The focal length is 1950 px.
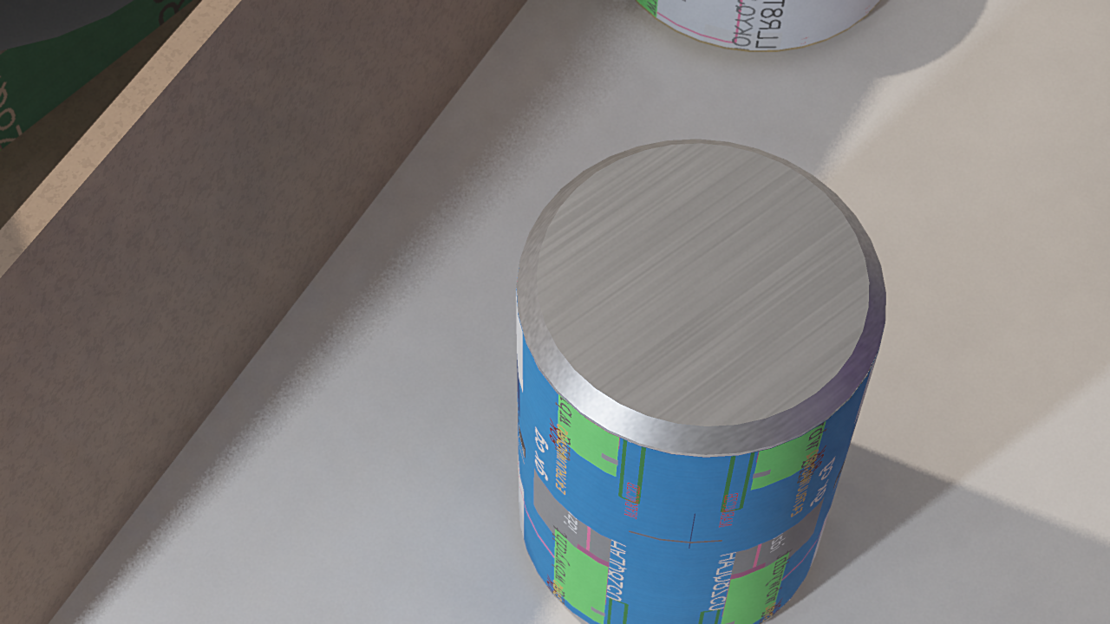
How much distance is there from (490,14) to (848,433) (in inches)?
7.65

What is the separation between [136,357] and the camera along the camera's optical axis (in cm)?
44.2

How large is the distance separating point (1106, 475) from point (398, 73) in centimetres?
20.6

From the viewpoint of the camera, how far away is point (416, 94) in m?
0.521

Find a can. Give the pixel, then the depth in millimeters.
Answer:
[688, 380], 375 millimeters

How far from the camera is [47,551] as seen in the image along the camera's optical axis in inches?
17.59

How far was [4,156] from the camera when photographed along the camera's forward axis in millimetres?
531

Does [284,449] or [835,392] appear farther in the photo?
[284,449]

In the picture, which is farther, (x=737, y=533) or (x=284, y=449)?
(x=284, y=449)

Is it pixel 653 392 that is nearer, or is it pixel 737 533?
pixel 653 392

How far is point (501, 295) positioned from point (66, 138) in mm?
129

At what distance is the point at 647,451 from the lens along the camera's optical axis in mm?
375

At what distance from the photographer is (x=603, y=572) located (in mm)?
432

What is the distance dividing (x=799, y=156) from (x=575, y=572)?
0.153m

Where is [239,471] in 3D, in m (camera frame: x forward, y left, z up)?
(0.486, 0.079, -0.040)

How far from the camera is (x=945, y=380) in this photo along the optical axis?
50.2 centimetres

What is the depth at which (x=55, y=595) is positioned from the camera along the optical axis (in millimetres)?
461

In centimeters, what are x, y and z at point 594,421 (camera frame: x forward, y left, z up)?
(37.5, -0.8, -2.1)
